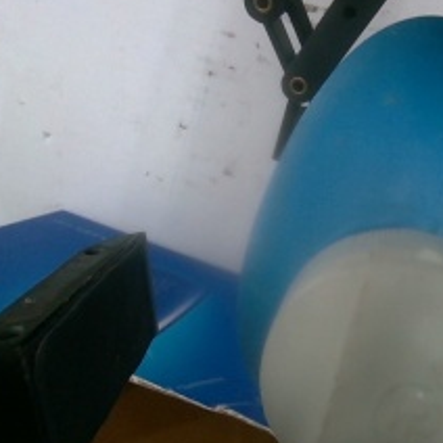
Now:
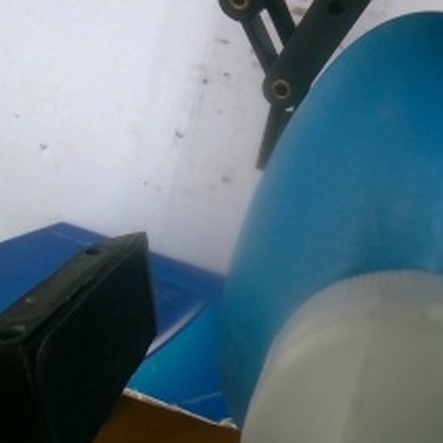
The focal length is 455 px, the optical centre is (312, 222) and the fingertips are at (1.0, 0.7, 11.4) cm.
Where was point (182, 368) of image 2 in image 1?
[185, 352]
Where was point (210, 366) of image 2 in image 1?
[209, 353]
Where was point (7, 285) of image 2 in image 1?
[5, 266]
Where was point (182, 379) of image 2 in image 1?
[185, 361]
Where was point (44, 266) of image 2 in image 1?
[44, 250]
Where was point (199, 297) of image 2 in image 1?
[199, 287]
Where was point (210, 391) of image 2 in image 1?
[209, 377]
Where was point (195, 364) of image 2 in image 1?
[197, 348]
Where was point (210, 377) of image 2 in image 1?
[209, 363]
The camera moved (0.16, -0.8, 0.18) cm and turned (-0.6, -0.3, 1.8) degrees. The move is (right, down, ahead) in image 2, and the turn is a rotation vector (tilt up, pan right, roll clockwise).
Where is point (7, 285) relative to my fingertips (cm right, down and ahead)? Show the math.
Match in image 1: (5, 266)
Lens distortion: small
With the camera's turn undone = (5, 266) rotated by (0.6, 0.3, -1.8) degrees = (10, 271)
Parallax in y = 271 - 285 = -14 px
Pixels from centre = 271 - 222 = 49 px
Depth = (focal length * move down - pixels from centre * move ahead) / parallax = (455 * (-0.8) - 49 * 0.18) / (-14) = (-364 - 8.82) / (-14) = -372.82 / (-14) = 26.6 cm
Right of the camera ~ -18.0 cm
Down from the camera ~ 3.7 cm
From the fingertips = (right, down, depth) - fingertips = (-18.0, 3.7, 26.6) - (1.0, 0.7, 11.4) = (-19.0, 3.0, 15.2) cm
Would closing now pinch that exact spot? no
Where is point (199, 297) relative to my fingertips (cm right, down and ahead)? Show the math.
Match in image 1: (199, 287)
Lens distortion: small, but the shift is too small to rely on once the turn is undone
Depth by eye ~ 34.3 cm
Right of the camera = (x - centre x) * depth / focal length = (199 - 312) * 34.3 / 455 = -8.5 cm
Down from the camera = (y - centre y) * depth / focal length = (297 - 222) * 34.3 / 455 = 5.7 cm
From the fingertips = (right, down, depth) - fingertips = (-8.5, 5.7, 34.3) - (1.0, 0.7, 11.4) = (-9.5, 5.0, 22.9) cm
Would closing now pinch that exact spot? no
